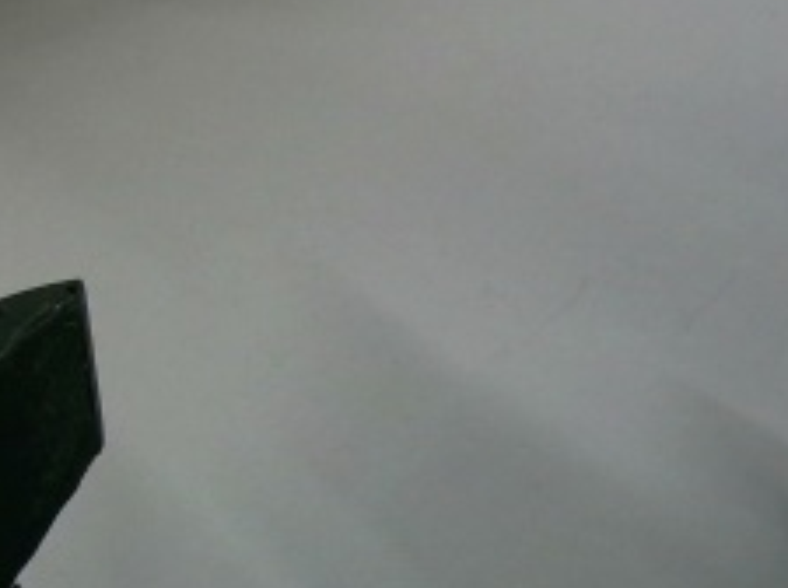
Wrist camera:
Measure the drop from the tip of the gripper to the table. The tool tip's height over the table is 0.023 m.
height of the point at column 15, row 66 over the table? Relative to the table, the height of the point at column 15, row 66 is 0.000 m.
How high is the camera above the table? The camera is 0.119 m above the table.
